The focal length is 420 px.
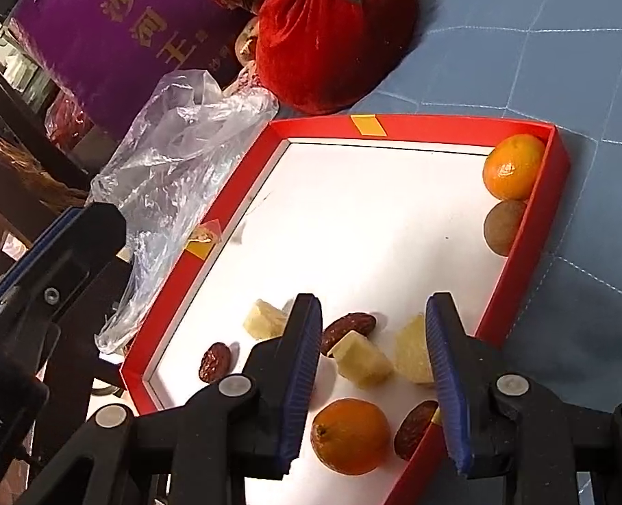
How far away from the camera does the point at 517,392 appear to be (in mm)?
74

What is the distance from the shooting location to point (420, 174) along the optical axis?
24.1cm

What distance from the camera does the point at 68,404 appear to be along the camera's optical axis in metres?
0.396

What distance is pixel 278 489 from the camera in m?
0.209

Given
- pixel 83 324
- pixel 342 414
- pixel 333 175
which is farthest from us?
pixel 83 324

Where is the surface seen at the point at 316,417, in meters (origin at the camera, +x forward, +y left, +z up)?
(0.176, -0.001, -0.073)

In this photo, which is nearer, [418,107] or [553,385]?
[553,385]

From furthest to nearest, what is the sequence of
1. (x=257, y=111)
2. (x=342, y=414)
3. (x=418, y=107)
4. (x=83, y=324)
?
(x=83, y=324)
(x=257, y=111)
(x=418, y=107)
(x=342, y=414)

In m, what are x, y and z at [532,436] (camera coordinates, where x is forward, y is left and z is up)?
(0.062, -0.037, -0.034)

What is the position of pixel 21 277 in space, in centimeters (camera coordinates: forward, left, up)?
(10.6, 8.8, -1.1)

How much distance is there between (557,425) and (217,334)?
0.276m

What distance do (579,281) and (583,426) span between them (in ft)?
0.354

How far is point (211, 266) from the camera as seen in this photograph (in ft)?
1.195

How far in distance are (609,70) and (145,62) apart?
1.621ft

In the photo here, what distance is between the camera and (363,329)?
20.9 centimetres

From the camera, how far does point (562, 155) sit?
0.167 m

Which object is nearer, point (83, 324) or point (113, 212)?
point (113, 212)

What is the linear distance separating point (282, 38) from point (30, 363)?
31.4 centimetres

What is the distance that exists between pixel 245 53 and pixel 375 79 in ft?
0.719

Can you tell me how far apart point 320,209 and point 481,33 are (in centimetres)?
17.2

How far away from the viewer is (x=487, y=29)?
248mm

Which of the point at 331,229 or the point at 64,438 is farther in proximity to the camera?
the point at 64,438

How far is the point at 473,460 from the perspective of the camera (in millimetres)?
67
